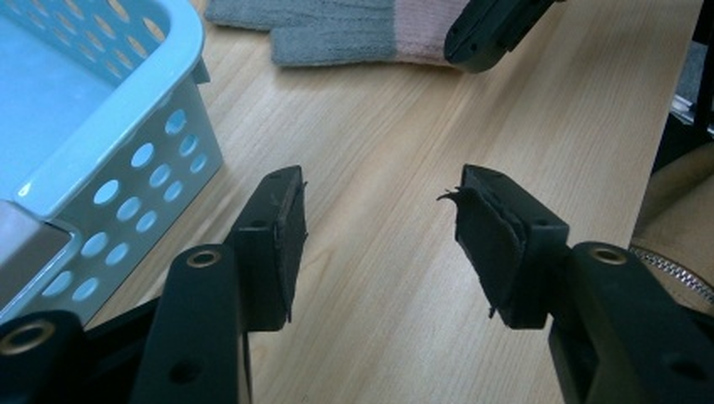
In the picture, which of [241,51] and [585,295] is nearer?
[585,295]

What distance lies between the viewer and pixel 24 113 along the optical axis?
0.170 m

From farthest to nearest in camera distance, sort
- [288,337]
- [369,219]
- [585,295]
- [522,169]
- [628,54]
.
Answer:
1. [628,54]
2. [522,169]
3. [369,219]
4. [288,337]
5. [585,295]

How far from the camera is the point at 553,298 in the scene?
7.9cm

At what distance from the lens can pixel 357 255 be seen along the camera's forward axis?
0.545 feet

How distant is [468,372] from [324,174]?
110 millimetres

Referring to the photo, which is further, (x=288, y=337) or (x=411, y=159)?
(x=411, y=159)

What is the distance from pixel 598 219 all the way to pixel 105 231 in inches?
8.60

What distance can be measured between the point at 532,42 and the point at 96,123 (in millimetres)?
236

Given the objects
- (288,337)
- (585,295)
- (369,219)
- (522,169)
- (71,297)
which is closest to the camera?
(585,295)

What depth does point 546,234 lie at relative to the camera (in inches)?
2.92

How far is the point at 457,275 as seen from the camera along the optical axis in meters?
0.169

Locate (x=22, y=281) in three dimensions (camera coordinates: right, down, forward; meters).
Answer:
(-0.074, 0.018, 0.080)

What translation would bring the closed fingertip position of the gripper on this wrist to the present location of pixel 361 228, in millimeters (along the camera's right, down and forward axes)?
(-8, 10, 59)

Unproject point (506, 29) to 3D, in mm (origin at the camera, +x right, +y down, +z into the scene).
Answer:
(63, -73, 153)

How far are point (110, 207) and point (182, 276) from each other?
0.217ft

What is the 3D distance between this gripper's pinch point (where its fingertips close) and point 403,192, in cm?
7.0

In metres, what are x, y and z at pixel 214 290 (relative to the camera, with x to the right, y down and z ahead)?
(-0.025, 0.016, 0.065)

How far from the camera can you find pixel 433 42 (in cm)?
19.6

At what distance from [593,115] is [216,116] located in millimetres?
211

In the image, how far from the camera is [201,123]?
0.443 ft

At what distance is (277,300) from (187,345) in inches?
1.14

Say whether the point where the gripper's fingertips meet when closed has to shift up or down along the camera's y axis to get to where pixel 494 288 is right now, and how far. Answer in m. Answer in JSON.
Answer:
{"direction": "down", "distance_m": 0.019}

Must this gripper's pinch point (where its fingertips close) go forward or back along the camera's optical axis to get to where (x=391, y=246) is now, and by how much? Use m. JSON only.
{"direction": "forward", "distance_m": 0.058}

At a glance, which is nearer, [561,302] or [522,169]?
[561,302]

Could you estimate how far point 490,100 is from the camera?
0.207 m

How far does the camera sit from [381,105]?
0.197 meters
